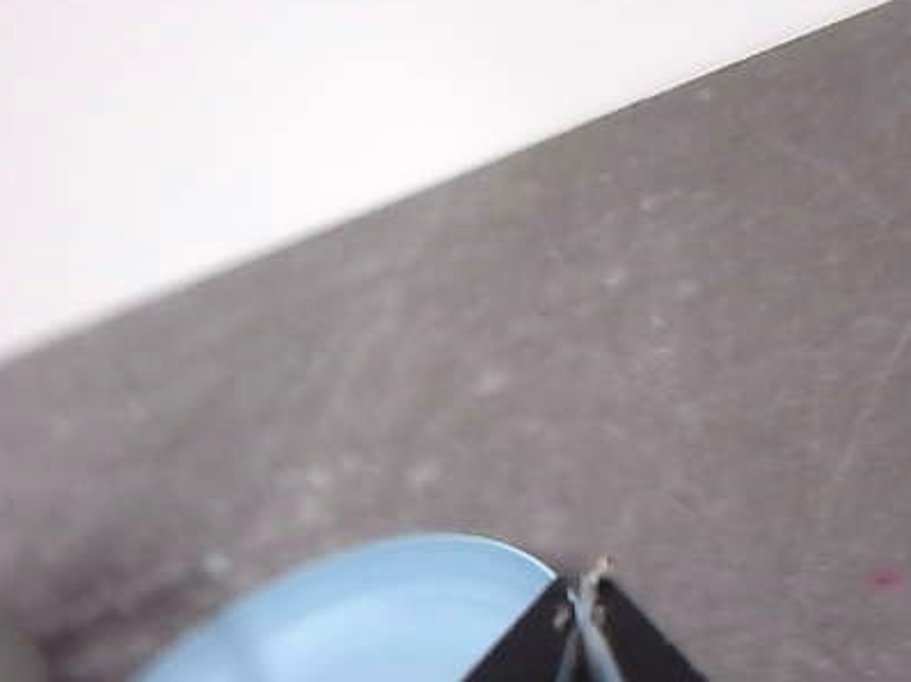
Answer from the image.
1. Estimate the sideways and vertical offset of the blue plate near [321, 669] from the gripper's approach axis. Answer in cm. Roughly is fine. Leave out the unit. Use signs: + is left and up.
[+9, -14]
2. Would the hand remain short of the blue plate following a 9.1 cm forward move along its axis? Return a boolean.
true
